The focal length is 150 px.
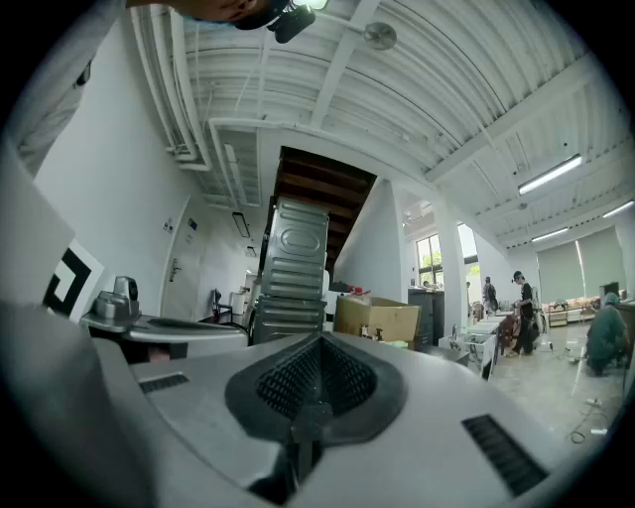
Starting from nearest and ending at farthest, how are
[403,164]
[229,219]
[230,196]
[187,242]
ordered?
[403,164] < [187,242] < [230,196] < [229,219]

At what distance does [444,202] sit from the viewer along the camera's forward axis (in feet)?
5.820

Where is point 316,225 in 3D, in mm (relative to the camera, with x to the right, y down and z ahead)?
(-41, -267, 1284)

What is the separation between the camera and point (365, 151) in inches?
55.17

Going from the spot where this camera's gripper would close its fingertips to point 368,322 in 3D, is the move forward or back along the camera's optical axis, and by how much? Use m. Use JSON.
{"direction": "forward", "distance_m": 0.844}

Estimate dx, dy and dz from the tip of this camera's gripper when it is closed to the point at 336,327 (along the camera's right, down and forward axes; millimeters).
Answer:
(161, 632, 1247)

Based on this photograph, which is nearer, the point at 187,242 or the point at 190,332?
the point at 190,332

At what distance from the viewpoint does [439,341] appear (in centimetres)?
112.4

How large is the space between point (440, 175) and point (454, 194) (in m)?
0.844

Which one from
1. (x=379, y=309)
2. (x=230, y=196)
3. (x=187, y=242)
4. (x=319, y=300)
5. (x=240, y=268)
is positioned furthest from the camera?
(x=240, y=268)

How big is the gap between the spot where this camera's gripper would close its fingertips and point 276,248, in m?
1.075

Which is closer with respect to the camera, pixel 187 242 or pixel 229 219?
pixel 187 242

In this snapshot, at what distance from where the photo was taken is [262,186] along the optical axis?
198.7 cm

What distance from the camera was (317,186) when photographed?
1905 millimetres

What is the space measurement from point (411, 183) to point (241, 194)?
8.366 ft

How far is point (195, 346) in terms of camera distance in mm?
77

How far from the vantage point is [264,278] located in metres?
1.048

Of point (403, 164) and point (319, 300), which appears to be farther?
point (403, 164)

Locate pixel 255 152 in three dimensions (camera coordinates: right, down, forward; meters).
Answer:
(-0.846, -1.353, 1.626)

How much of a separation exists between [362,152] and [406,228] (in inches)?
98.38

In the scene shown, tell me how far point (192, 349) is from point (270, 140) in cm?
182.7

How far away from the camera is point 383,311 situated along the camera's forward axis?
0.987 m

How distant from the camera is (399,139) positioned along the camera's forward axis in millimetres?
1392

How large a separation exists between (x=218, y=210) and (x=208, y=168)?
52.90 inches

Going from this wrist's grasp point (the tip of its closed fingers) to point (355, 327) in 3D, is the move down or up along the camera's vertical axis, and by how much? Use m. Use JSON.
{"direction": "down", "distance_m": 0.490}

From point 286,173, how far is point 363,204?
1171 mm

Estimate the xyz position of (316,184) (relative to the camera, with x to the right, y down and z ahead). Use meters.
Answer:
(-0.064, -0.980, 1.907)
